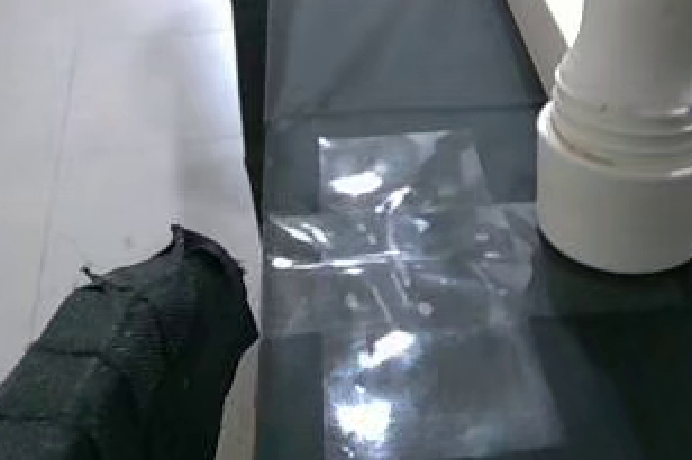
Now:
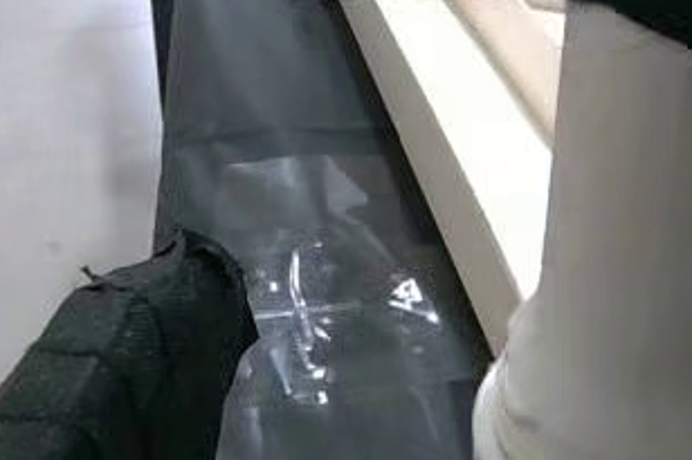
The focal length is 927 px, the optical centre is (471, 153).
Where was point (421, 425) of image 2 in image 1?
[507, 353]
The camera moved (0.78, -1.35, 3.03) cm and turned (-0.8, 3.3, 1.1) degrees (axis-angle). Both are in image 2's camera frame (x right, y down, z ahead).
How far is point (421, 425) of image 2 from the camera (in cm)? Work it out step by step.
Match in image 1: (507, 353)
Lens distortion: small
Corrected for the turn = (507, 353) rotated by (0.8, -3.3, -1.1) degrees = (457, 339)
Parallax in y = 339 − 425 = -86 px
Pixels from centre = 339 − 153 = 186 px
Depth = (focal length × move down − pixels from centre × move ahead) ÷ parallax = (927 × (-1.35) − 186 × 3.03) ÷ (-86) = (-1251.45 − 563.58) ÷ (-86) = -1815.03 ÷ (-86) = 21.1 cm
